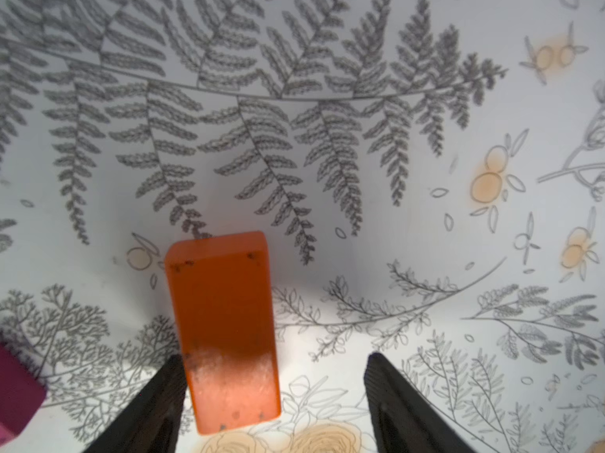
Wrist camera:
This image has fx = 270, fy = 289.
[request] how far from the orange block at (217, 270) are the gripper tips right now
Give it in m. Just the number.
[reply] 0.045
